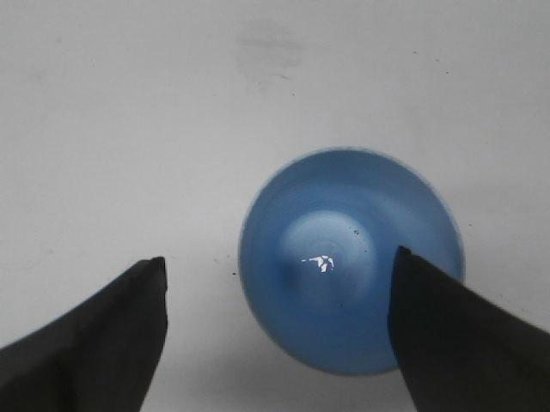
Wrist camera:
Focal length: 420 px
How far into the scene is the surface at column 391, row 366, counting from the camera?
13.5 centimeters
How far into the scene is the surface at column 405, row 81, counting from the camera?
24.3 centimeters
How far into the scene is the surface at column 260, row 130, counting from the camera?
23.8 centimeters
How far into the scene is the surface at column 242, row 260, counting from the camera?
15.7 centimeters
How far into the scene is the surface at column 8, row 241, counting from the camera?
22.6 centimeters
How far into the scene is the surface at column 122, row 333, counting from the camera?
8.6 centimeters
